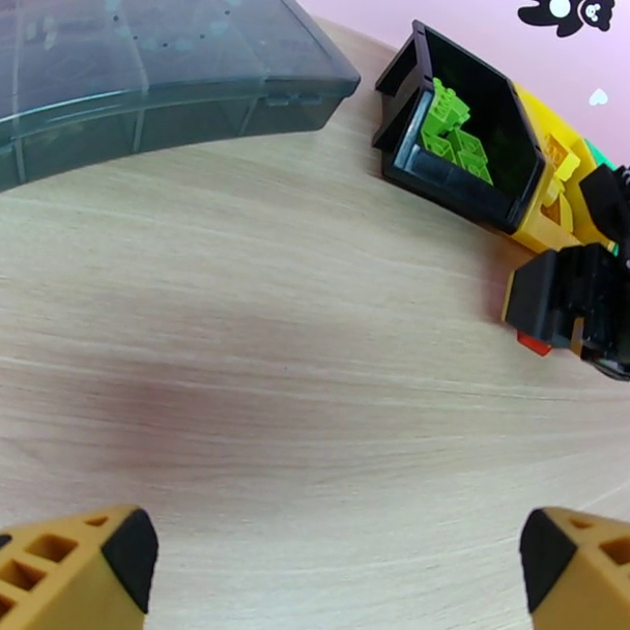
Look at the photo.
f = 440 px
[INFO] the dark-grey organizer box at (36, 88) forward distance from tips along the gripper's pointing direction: 13.2 centimeters
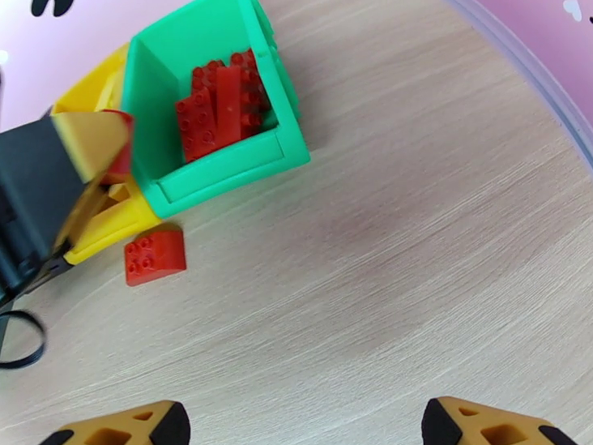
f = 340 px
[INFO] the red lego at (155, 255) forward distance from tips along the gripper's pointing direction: 16.2 centimeters
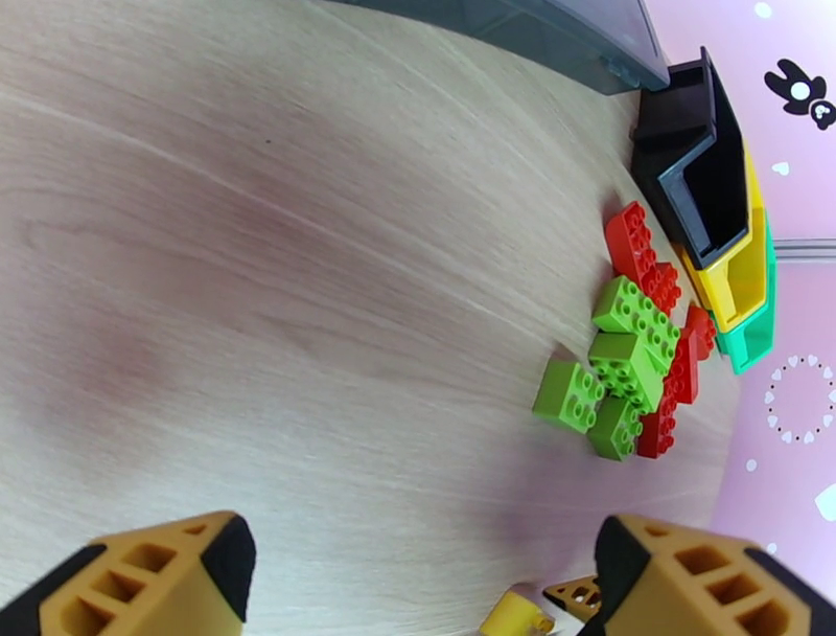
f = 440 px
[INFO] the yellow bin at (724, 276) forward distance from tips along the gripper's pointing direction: 26.3 centimeters
